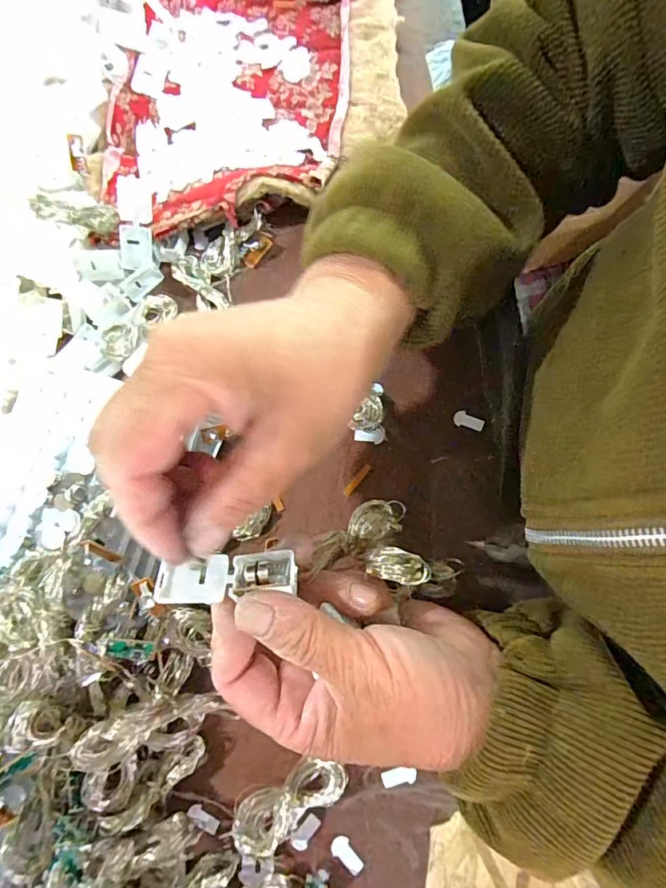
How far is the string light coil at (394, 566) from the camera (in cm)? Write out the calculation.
Opposite edges: (366, 556), (431, 574)
Physical span ≈ 2.9 cm
Span in the image = √((431 - 366)² + (574 - 556)²) = 67 px
Focal length ≈ 480 px
Depth = focal length · physical span / span in the image = 480 · 2.9 / 67 = 20.8 cm
